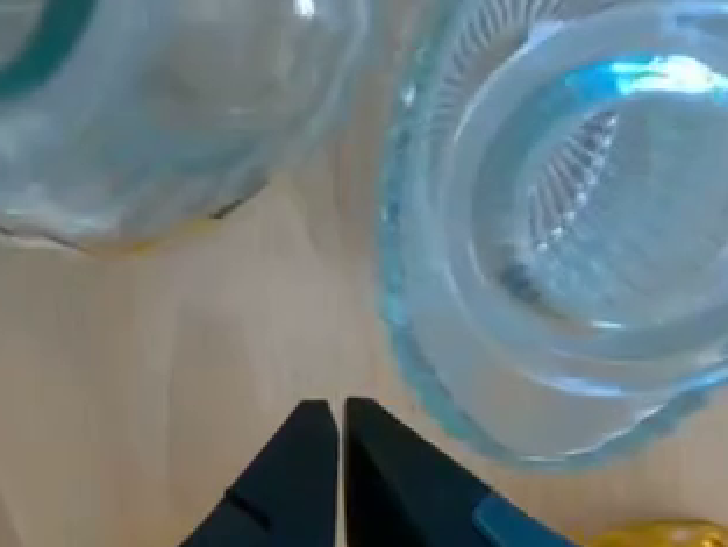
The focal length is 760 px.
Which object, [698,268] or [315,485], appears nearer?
[315,485]

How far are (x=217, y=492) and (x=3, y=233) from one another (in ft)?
0.25

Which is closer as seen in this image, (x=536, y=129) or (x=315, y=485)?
(x=315, y=485)

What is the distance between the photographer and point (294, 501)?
0.07 m

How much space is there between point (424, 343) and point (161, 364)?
57 mm

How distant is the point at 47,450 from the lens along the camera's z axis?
0.559 feet

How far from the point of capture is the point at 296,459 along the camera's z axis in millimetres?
82

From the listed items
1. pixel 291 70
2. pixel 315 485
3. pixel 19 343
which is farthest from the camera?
pixel 19 343

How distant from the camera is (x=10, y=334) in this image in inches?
6.33

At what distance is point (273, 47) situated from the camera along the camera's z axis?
0.453 ft

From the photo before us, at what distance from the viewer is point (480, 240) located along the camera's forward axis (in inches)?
6.07

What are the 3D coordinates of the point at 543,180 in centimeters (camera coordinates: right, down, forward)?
(3.4, -1.8, 15.5)

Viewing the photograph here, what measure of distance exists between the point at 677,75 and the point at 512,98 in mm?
33

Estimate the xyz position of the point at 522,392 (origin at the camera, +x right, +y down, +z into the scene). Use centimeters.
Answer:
(3.2, 2.5, 16.3)

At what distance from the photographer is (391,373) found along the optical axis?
0.16 meters

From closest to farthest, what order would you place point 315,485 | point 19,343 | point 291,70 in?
point 315,485, point 291,70, point 19,343

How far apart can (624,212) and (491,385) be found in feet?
0.14

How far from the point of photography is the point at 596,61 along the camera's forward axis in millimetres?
153

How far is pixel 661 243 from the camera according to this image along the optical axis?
163 millimetres

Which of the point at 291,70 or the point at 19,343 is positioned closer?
the point at 291,70

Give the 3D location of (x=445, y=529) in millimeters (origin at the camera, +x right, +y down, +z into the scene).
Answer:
(7, 23, 68)

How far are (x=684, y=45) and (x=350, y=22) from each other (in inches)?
2.56

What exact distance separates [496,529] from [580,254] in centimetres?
9.9
